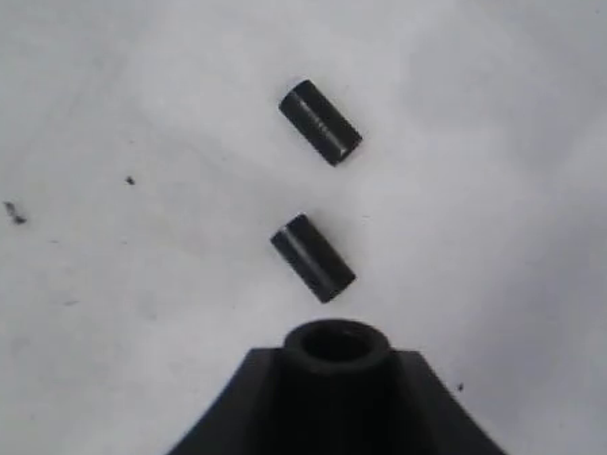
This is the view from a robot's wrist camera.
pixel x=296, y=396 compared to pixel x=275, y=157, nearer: pixel x=296, y=396
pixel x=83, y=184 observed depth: 0.27 m
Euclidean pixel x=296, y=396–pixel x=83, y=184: 0.19 m
